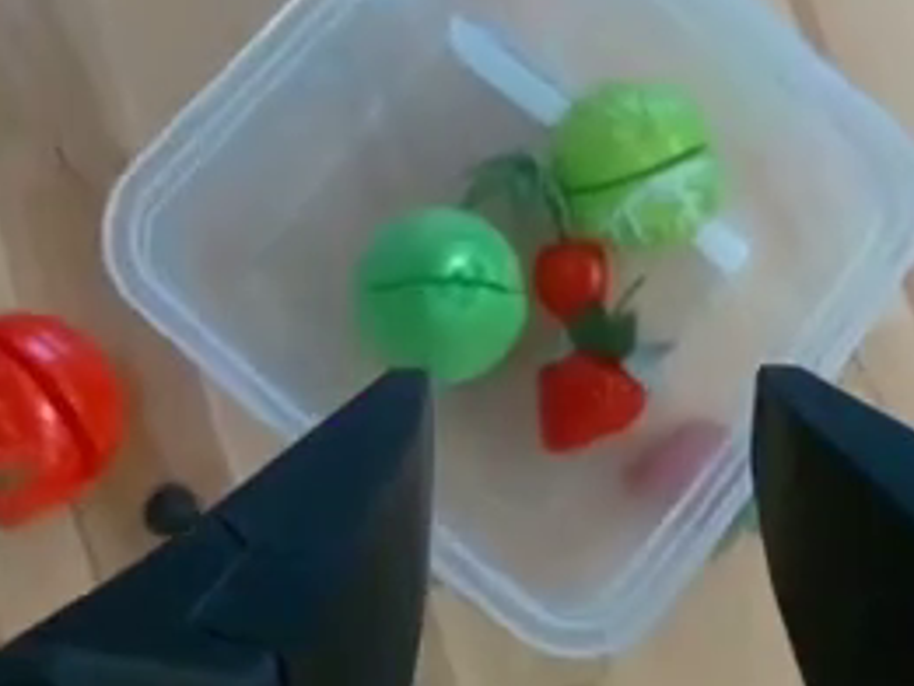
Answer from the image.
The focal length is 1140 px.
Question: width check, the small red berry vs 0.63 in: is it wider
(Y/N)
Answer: Y

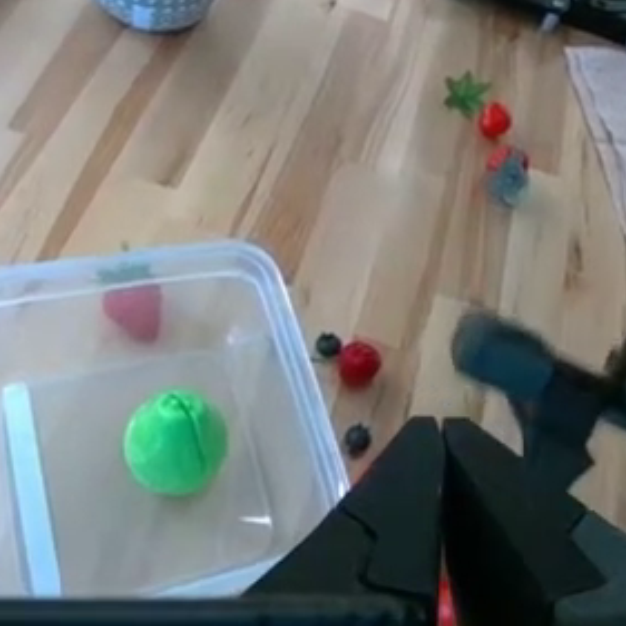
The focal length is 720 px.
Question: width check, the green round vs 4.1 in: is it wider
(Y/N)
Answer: N

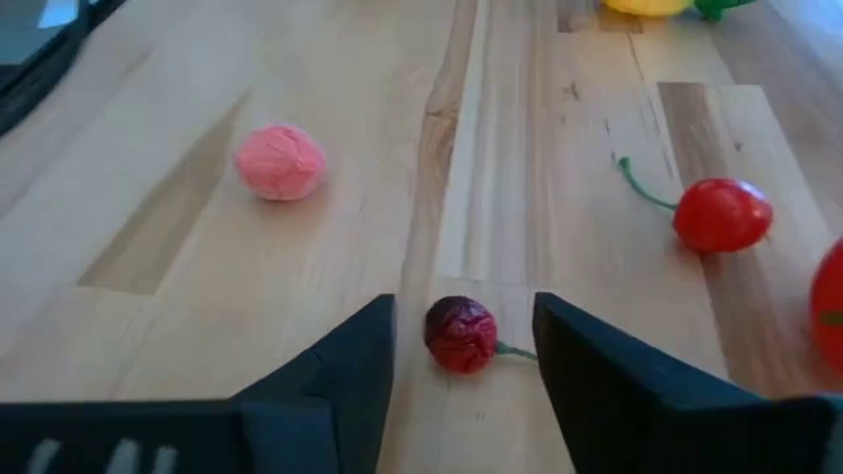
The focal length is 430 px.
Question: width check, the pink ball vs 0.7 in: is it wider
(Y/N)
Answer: Y

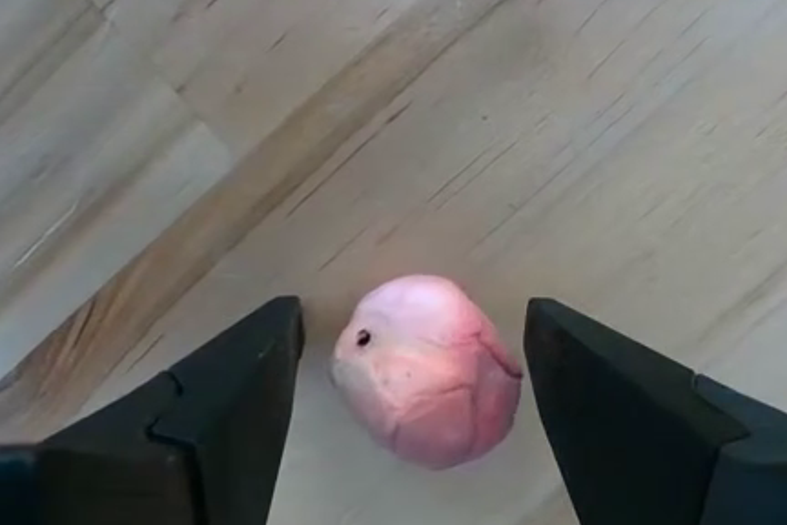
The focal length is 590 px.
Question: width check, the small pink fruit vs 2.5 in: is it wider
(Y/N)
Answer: N

